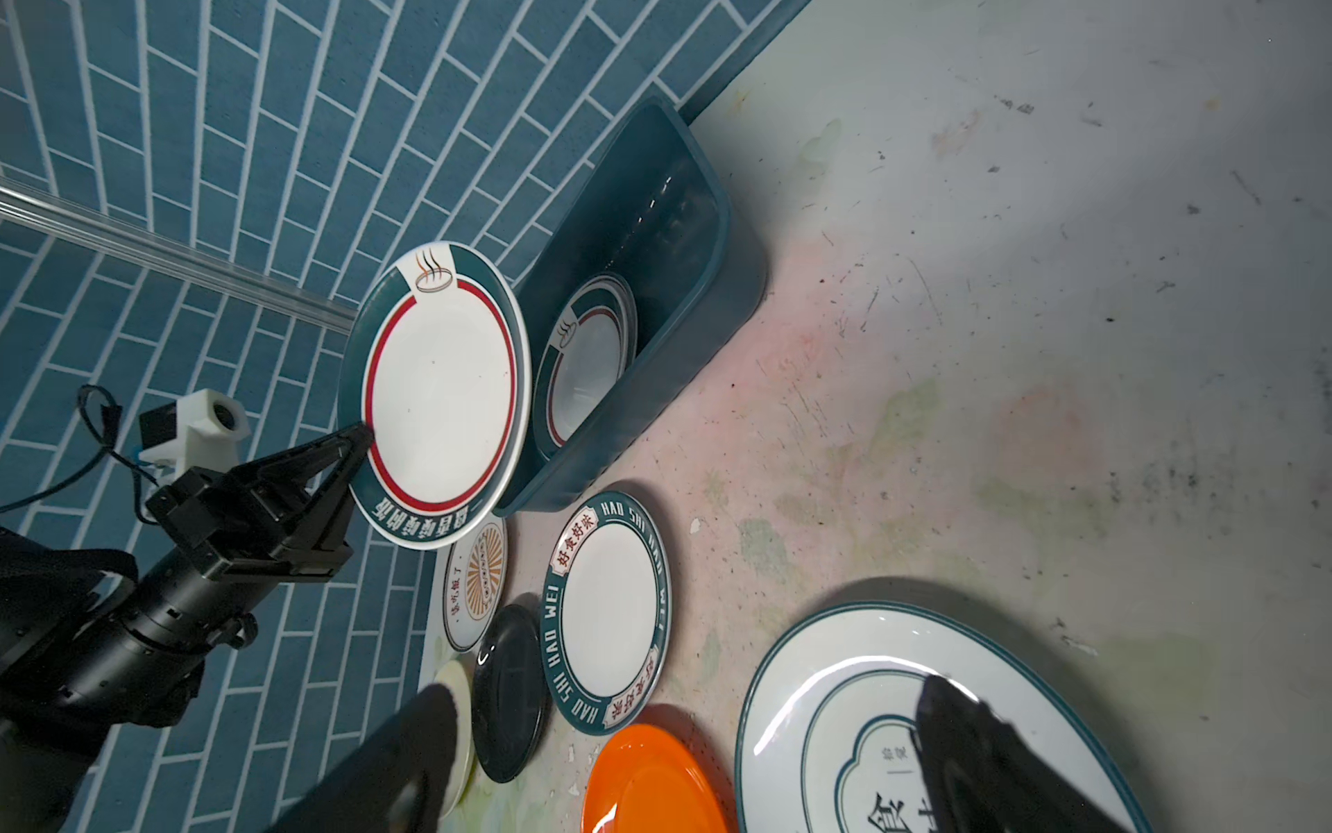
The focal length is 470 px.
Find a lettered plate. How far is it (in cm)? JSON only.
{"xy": [594, 337], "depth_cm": 50.6}
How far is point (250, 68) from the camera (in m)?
0.465
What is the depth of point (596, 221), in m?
0.501
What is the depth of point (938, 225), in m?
0.280
